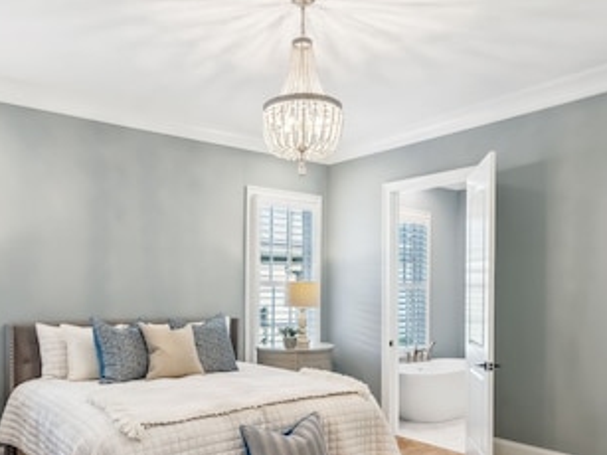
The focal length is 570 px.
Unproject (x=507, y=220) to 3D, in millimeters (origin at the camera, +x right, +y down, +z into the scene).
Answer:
(1500, -22, 4426)

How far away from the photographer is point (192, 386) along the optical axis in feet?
11.3

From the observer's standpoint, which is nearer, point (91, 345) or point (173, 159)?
point (91, 345)

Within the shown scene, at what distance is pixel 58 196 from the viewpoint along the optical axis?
165 inches

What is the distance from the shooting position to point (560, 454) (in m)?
3.91

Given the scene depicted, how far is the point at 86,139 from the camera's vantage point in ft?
14.4

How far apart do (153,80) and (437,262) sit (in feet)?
14.1

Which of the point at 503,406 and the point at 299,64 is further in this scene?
the point at 503,406

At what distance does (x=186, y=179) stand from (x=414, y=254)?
121 inches

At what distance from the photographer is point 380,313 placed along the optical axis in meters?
5.28

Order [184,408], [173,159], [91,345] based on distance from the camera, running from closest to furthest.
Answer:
[184,408], [91,345], [173,159]

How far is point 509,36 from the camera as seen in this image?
11.4ft

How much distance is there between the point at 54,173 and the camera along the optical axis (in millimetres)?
4210

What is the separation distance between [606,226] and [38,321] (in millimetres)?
3940

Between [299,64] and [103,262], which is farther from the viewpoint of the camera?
[103,262]

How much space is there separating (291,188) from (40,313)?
265 centimetres

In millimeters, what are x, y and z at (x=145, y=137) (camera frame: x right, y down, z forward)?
(-1302, -709, 4720)

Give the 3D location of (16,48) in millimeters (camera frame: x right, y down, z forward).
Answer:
(-1732, -1055, 3499)

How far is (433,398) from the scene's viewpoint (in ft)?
18.7

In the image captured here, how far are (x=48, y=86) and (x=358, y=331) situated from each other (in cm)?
336

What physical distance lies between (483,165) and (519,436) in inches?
77.7

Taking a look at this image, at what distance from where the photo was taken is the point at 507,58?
12.4 feet

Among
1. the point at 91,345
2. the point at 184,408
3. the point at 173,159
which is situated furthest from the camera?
the point at 173,159
